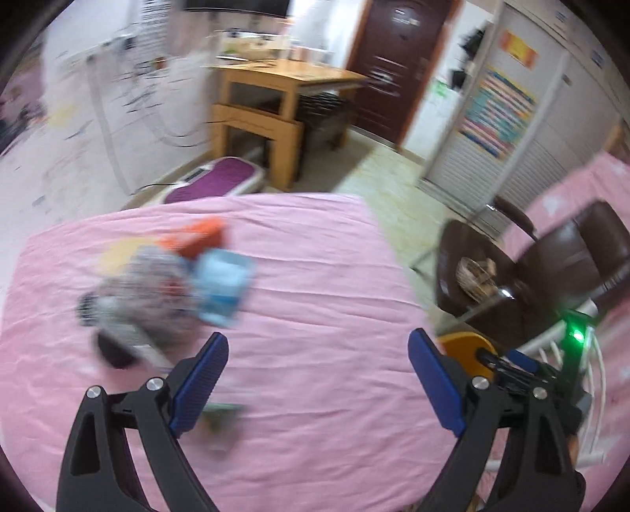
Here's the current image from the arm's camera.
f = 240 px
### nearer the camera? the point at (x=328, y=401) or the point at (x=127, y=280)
point at (x=127, y=280)

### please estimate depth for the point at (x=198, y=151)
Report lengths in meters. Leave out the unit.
1.381

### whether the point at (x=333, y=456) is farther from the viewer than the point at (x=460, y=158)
No.

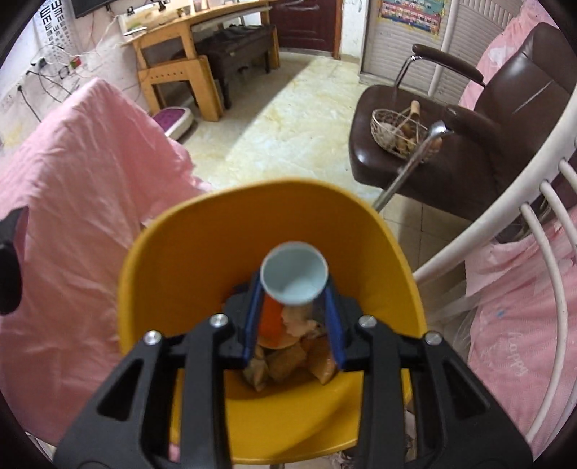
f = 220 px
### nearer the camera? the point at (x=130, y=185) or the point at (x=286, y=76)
point at (x=130, y=185)

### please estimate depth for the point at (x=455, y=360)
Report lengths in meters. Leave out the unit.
0.050

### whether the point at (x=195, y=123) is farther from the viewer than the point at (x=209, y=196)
Yes.

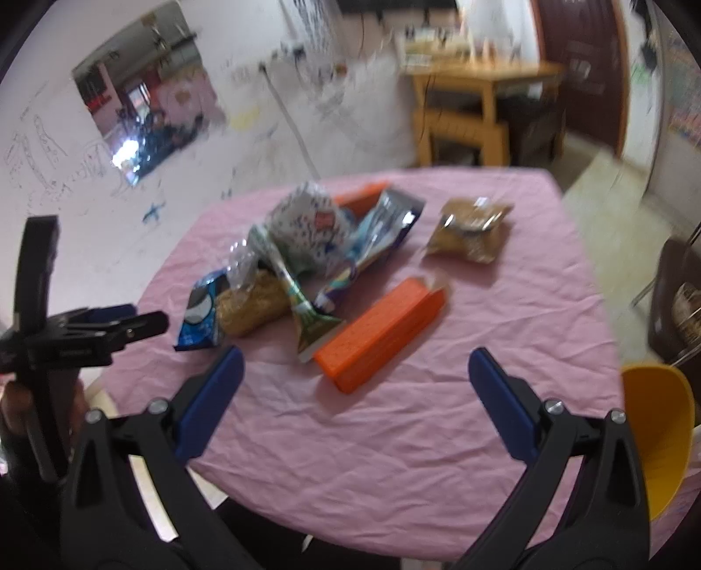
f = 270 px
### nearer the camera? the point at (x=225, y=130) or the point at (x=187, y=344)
point at (x=187, y=344)

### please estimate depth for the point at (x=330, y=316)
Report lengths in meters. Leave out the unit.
0.187

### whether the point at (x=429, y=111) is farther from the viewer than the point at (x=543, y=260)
Yes.

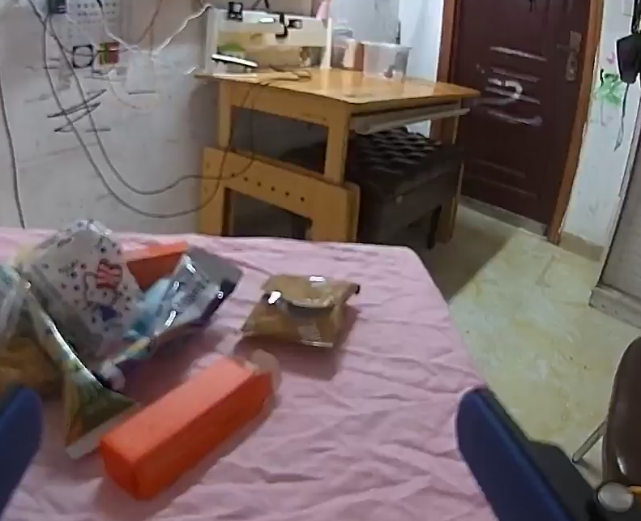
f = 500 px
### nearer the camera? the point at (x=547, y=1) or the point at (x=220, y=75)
point at (x=220, y=75)

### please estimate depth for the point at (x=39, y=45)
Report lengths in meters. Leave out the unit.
1.164

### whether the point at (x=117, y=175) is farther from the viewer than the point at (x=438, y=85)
No.

